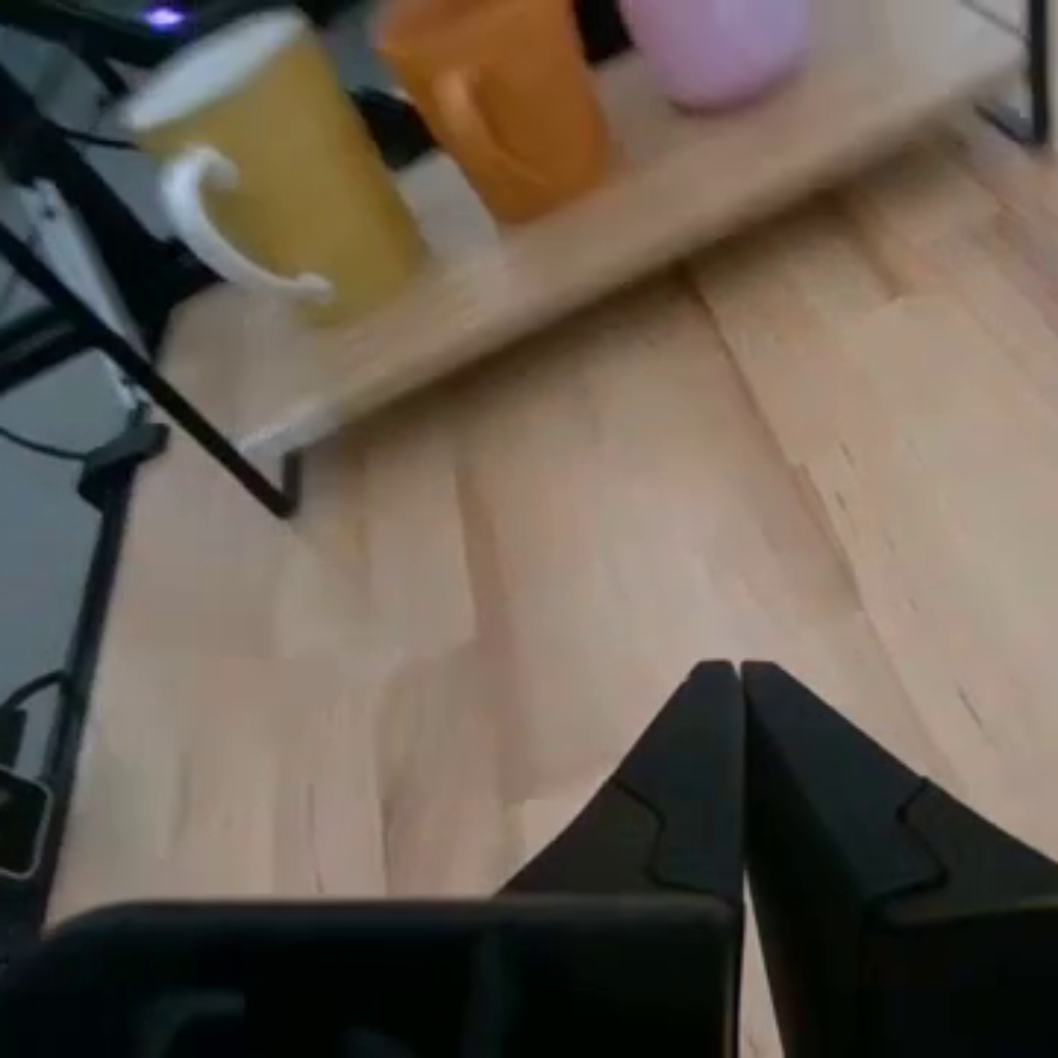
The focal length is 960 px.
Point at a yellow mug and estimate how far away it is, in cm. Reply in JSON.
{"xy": [286, 204], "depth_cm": 42.3}
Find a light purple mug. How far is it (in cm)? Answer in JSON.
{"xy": [721, 45], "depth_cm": 43.6}
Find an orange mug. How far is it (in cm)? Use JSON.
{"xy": [486, 60], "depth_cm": 40.0}
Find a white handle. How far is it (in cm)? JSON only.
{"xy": [201, 166], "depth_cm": 39.0}
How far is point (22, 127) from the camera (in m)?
0.58
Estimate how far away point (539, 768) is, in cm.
32.9
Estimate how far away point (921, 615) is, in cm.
31.3
